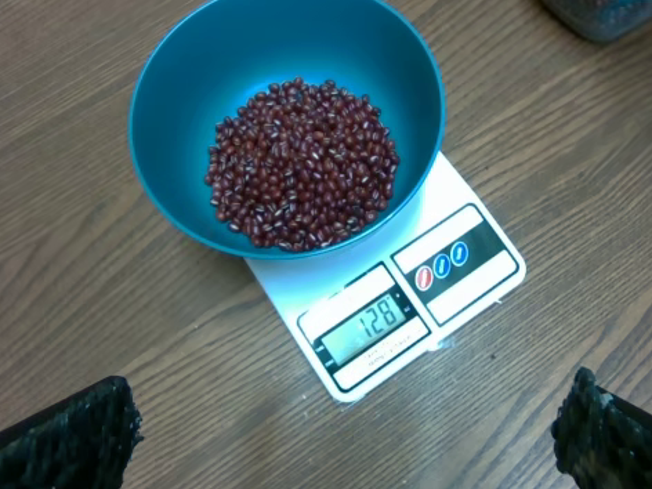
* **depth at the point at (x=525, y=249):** 30.7 centimetres.
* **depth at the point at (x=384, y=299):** 28.9 centimetres.
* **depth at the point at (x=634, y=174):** 31.5 centimetres.
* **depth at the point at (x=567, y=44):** 35.1 centimetres.
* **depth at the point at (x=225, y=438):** 29.1 centimetres.
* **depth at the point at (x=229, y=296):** 31.8 centimetres.
